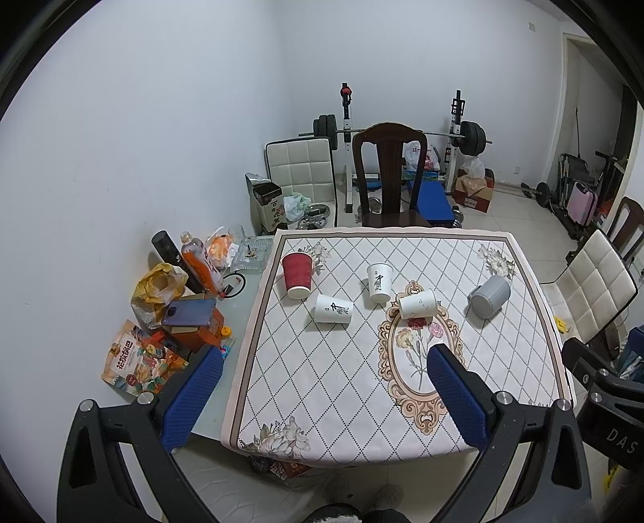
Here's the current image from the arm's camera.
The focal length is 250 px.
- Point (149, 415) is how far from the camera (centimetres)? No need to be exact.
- Approximately 6 cm
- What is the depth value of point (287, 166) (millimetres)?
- Approximately 1436 mm
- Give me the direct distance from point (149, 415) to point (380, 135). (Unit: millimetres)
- Approximately 1396 mm
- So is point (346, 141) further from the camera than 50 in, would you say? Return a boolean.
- True
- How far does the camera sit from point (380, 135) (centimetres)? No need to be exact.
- Approximately 115 cm
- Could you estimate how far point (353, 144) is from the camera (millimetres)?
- Approximately 1188 mm
